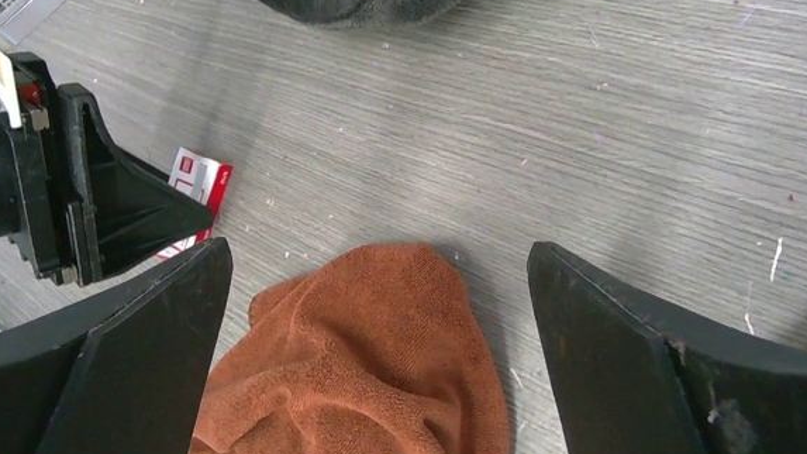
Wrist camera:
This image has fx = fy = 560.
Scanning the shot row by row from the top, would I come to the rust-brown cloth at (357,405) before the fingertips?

No.

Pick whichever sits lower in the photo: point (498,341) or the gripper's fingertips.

Point (498,341).

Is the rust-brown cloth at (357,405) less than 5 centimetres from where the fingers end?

No.

